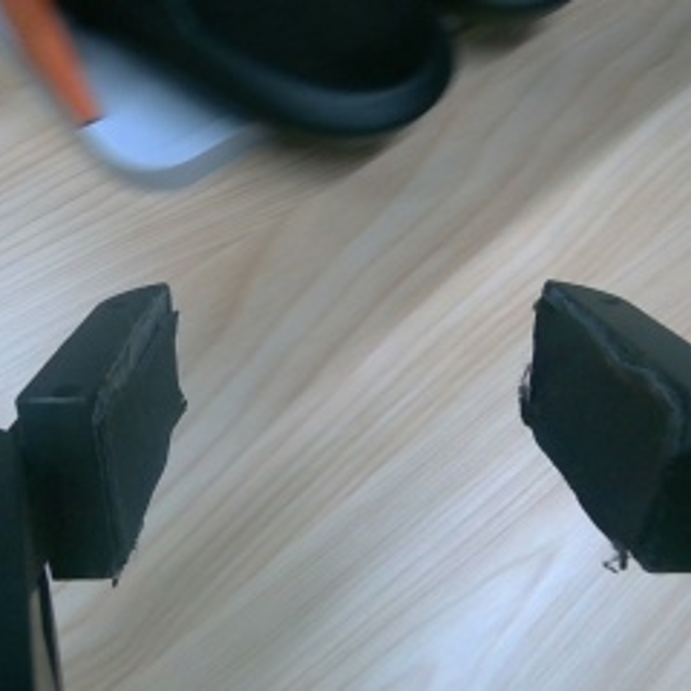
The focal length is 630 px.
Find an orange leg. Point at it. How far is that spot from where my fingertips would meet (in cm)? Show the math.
Where the fingertips would meet: at (341, 318), depth: about 10.8 cm
Orange leg: at (50, 59), depth: about 19.2 cm
Ahead = object depth - fingertip depth = 19.2 - 10.8 = 8.4 cm
Right of the fingertips: about -8.6 cm
Down from the fingertips: about -8.4 cm
Distance = sqrt(ahead^2 + right^2 + down^2) = sqrt(8.4^2 + (-8.6)^2 + (-8.4)^2) = 14.7 cm
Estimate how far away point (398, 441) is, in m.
0.19
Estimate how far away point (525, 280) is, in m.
0.22
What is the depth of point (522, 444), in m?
0.19
